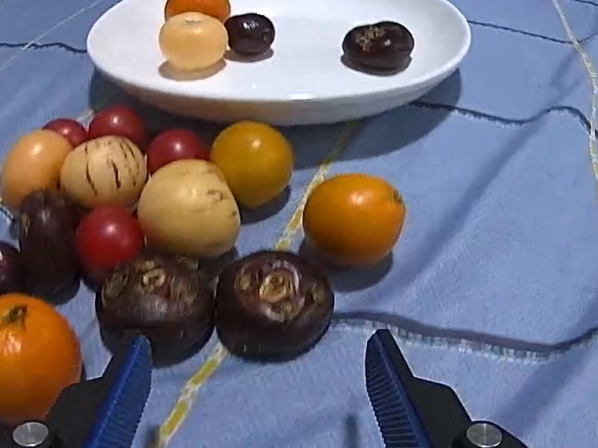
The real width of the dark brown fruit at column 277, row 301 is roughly 4.0 centimeters.
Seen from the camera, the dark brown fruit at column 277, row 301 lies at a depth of 16.1 centimeters.
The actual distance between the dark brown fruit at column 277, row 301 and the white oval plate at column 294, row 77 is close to 17.8 centimeters.
